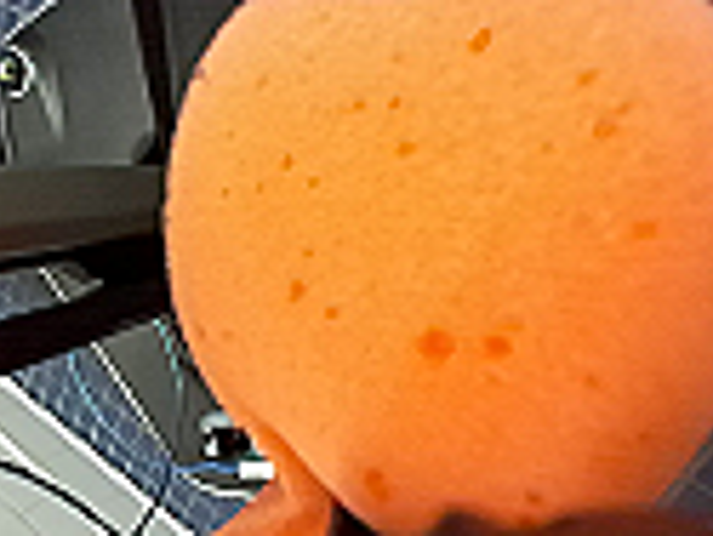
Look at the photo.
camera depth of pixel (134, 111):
46.7 centimetres
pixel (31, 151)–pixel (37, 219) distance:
43.6 centimetres
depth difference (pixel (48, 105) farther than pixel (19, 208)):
33.2 centimetres
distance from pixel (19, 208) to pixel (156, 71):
36.3 centimetres
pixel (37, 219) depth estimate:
17.4 centimetres
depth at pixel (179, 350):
47.1 centimetres
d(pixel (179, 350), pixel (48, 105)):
30.2 centimetres
